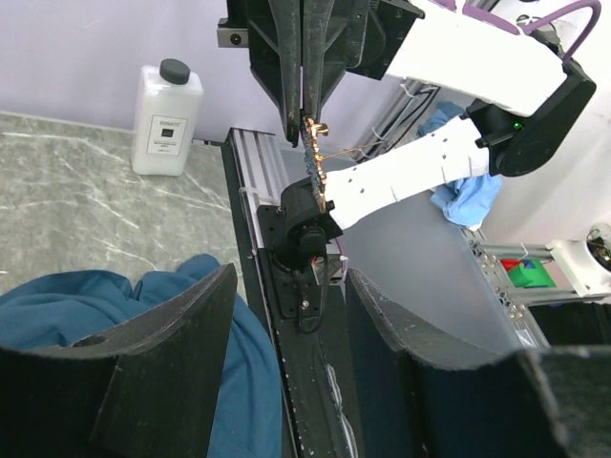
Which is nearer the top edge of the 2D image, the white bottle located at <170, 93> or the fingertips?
the white bottle located at <170, 93>

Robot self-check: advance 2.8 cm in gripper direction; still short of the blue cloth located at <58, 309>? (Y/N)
Y

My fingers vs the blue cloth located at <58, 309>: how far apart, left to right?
left: 20.3 cm

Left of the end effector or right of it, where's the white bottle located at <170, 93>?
left

